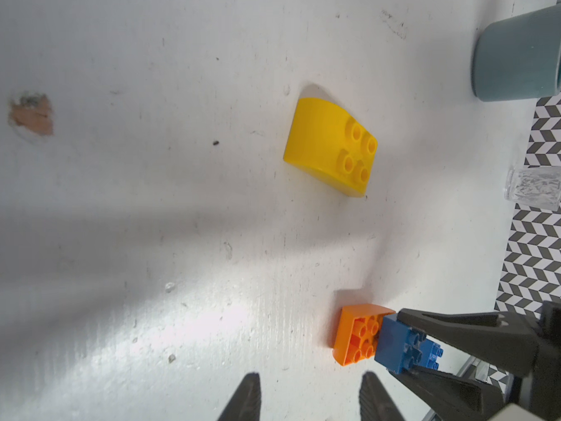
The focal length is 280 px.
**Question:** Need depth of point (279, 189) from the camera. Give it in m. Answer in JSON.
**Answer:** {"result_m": 0.152}

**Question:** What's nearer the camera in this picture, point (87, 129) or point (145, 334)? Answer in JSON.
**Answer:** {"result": "point (87, 129)"}

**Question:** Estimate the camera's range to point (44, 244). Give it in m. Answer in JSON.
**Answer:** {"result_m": 0.091}

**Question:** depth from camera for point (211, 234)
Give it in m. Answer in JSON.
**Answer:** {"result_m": 0.128}

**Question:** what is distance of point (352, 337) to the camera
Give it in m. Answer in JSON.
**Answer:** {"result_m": 0.190}

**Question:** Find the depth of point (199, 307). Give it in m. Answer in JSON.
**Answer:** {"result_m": 0.130}

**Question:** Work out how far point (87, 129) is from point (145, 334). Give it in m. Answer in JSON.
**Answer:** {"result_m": 0.075}

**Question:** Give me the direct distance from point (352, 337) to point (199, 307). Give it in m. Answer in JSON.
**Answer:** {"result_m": 0.113}

